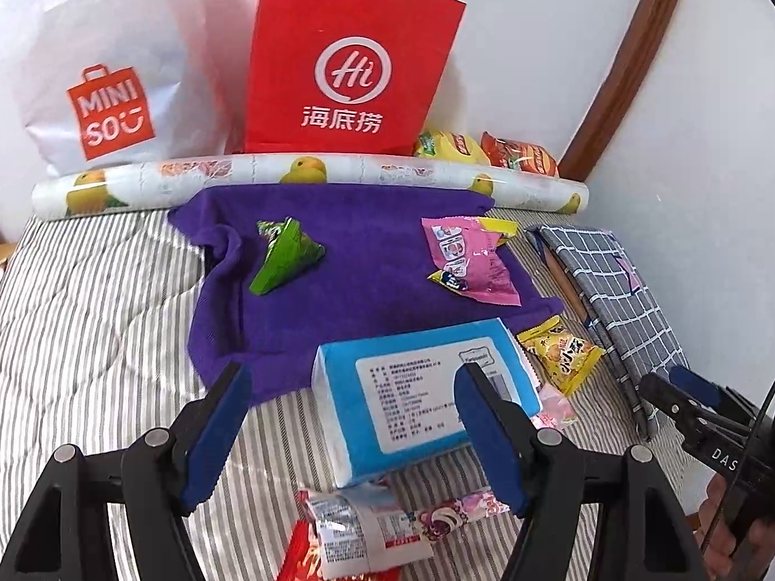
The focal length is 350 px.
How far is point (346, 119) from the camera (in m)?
0.381
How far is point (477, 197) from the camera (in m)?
0.424
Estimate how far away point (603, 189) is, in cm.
60.6
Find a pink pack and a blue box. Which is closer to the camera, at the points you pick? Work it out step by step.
Pink pack: pixel (472, 258), depth ≈ 32.1 cm
Blue box: pixel (416, 394), depth ≈ 20.9 cm
Compare the depths: 20.9 < 32.1
Closer to the camera: blue box
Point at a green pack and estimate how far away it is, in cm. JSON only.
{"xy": [287, 256], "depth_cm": 28.1}
